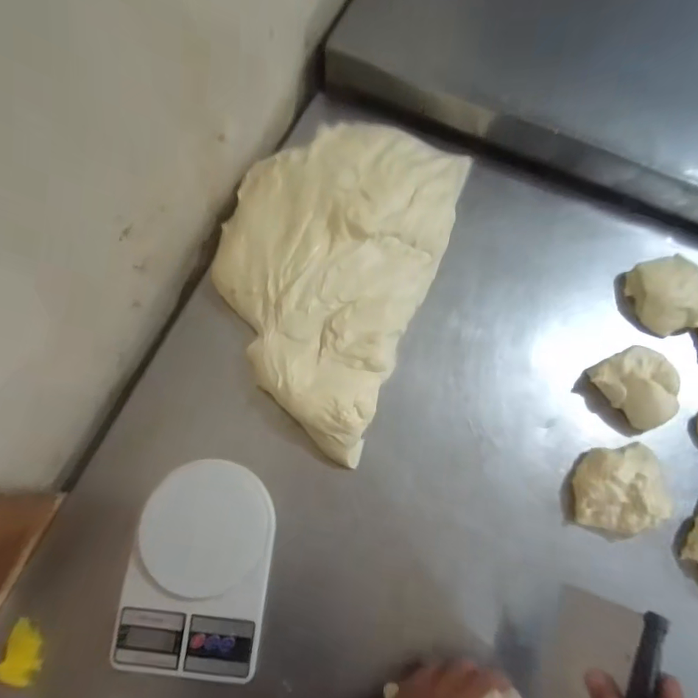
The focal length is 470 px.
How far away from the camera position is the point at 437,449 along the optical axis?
1.935 ft

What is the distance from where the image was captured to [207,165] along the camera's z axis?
0.61 meters

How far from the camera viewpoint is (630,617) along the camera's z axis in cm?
44.7

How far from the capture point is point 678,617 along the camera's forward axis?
558 mm

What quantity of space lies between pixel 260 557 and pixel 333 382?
209 millimetres

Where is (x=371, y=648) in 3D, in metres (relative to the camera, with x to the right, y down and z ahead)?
(0.024, 0.326, 0.515)

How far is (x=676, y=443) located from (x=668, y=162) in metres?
0.39

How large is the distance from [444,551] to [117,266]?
496 millimetres

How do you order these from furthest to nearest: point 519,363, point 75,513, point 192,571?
point 519,363 > point 75,513 > point 192,571

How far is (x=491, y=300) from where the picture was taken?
677mm

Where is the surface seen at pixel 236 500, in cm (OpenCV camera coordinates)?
(-12.6, 16.8, 52.6)

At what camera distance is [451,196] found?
2.222 ft

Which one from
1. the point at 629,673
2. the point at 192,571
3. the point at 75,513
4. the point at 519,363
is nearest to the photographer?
the point at 629,673

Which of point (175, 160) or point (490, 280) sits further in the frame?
point (490, 280)

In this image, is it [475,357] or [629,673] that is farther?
[475,357]

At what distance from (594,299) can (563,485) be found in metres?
0.27

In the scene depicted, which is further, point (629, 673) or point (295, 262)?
point (295, 262)

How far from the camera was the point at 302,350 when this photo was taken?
577 millimetres

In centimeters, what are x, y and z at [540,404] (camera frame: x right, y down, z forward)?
(25.2, 7.3, 62.2)

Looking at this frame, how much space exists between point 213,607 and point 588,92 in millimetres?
1156

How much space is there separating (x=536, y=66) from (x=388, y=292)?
872 mm

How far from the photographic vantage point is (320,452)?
581 mm

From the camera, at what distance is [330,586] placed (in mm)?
540
